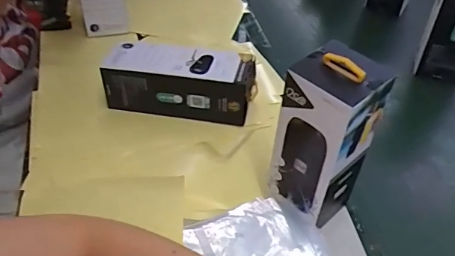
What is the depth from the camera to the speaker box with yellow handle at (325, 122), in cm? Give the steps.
Edges: (352, 49), (292, 203)
Actual size parallel to the image plane ≈ 17.4 cm
Size in the image = sqrt((352 - 292)^2 + (203 - 49)^2) = 165 px
Focal length ≈ 440 px
Depth = focal length * actual size / size in the image = 440 * 17.4 / 165 = 46.4 cm
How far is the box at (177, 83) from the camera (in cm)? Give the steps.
Edges: (100, 69), (252, 89)
Actual size parallel to the image plane ≈ 21.6 cm
Size in the image = sqrt((252 - 100)^2 + (89 - 69)^2) = 153 px
Depth = focal length * actual size / size in the image = 440 * 21.6 / 153 = 62.1 cm
